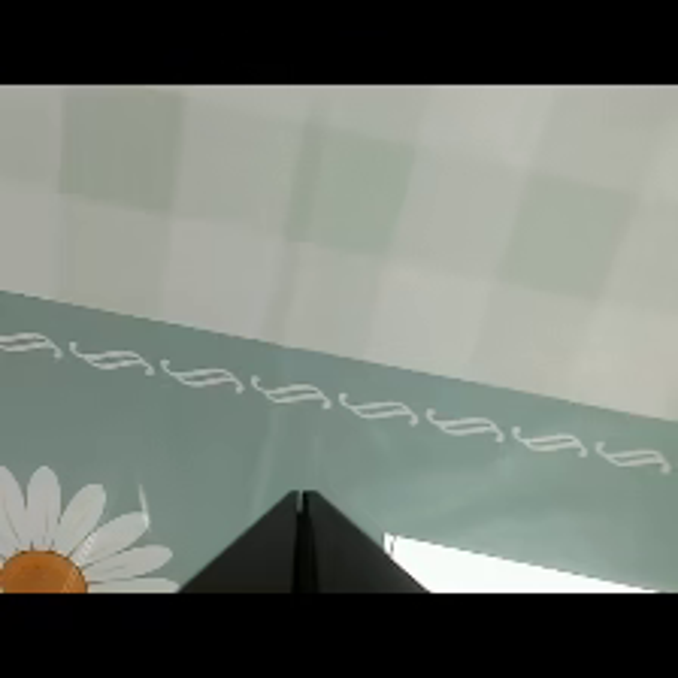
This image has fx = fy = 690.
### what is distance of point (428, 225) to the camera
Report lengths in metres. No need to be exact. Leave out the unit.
0.26

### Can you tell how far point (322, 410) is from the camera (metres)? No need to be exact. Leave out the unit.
0.29

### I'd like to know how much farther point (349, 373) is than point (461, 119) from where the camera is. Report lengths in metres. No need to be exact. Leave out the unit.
0.04

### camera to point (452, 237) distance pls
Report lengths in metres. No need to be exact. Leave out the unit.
0.26

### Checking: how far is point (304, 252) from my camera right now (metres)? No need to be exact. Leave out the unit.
0.27

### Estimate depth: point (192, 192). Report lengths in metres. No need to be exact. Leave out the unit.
0.26

